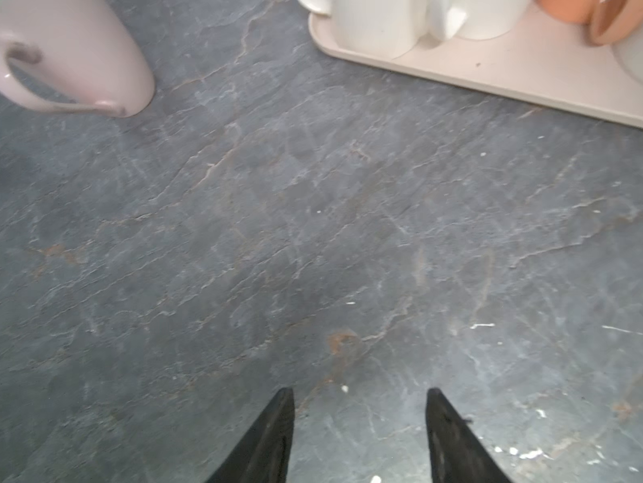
To grab the glossy pale pink mug at (66, 41), should the operator jog the gripper to the right or left, as seen in the camera image? -> left
Is a small leftward camera yaw a good way to centre the tray at (540, 64)? -> no
